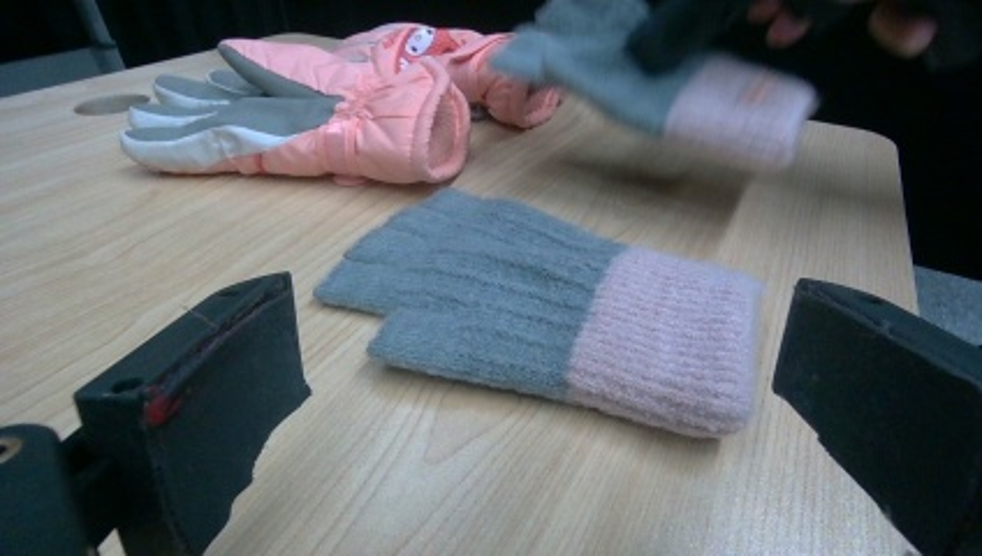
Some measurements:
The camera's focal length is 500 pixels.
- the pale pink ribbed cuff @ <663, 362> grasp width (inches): 1.9
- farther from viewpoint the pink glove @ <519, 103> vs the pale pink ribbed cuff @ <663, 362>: pink glove
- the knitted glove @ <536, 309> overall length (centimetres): 15.1
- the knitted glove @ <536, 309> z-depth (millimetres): 174
